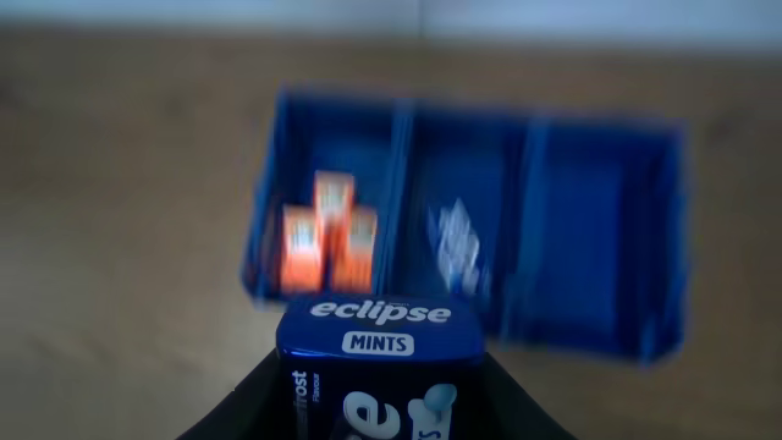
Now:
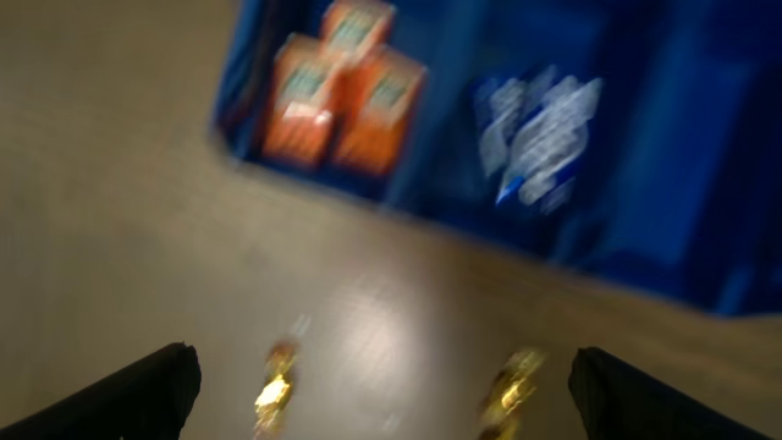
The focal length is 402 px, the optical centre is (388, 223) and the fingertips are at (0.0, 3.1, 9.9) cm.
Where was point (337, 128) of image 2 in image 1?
[329, 266]
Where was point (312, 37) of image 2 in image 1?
[305, 205]
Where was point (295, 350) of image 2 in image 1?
out of view
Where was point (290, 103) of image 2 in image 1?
[294, 253]
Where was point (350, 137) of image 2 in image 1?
[340, 269]
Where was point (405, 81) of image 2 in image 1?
[369, 223]
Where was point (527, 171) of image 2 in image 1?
[459, 269]
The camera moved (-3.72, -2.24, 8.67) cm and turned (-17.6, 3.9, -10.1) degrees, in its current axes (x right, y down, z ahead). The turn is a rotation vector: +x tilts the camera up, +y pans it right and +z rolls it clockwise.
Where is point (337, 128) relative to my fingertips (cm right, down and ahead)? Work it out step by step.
In image 1: (329, 266)
Lens distortion: small
Without the rotation = (329, 266) rotated by (17.6, -3.9, 10.1) degrees = (304, 128)
Disparity in x = 304 - 337 = -33 px
Pixels from centre = 304 - 388 = -84 px
Depth = (focal length * move right - pixels from centre * move ahead) / disparity = (402 * (-3.72) - (-84) * 8.67) / (-33) = (-1495.44 - (-728.28)) / (-33) = -767.16 / (-33) = 23.2 cm
Right of the camera = (x - centre x) * depth / focal length = (337 - 388) * 23.2 / 402 = -2.9 cm
Down from the camera = (y - centre y) * depth / focal length = (128 - 223) * 23.2 / 402 = -5.5 cm
Offset = (right, down, depth) - fingertips = (-2.9, -5.5, 23.2) - (0.0, 3.1, 9.9) = (-2.9, -8.6, 13.3) cm
Between the fingers? no
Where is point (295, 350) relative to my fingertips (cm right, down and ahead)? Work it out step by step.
In image 1: out of view, so can't triangulate
Estimated depth ~ 27.4 cm
Right of the camera = (x - centre x) * depth / focal length = (295 - 388) * 27.4 / 402 = -6.3 cm
Down from the camera = (y - centre y) * depth / focal length = (350 - 223) * 27.4 / 402 = 8.7 cm
Offset = (right, down, depth) - fingertips = (-6.3, 8.7, 27.4) - (0.0, 3.1, 9.9) = (-6.3, 5.6, 17.5) cm
Between the fingers? no
